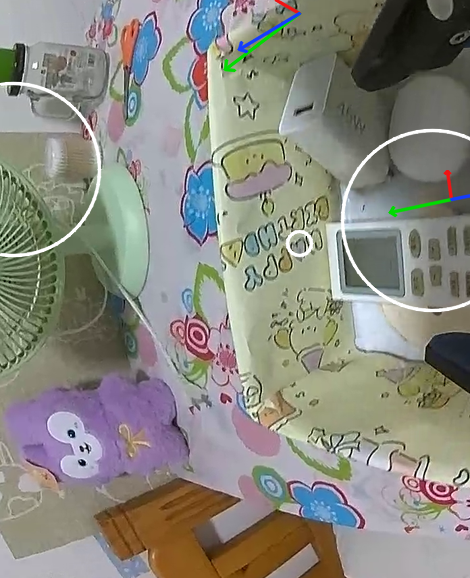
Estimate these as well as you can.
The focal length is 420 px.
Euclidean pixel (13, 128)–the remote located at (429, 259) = 615 millimeters
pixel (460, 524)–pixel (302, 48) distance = 320 millimeters
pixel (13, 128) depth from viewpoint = 545 millimeters
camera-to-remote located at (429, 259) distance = 175 millimeters
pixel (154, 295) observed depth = 481 millimeters
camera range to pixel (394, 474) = 268 millimeters
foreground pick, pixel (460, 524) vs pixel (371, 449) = Pixel (371, 449)
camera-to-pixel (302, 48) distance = 167 millimeters
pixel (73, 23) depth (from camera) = 620 millimeters
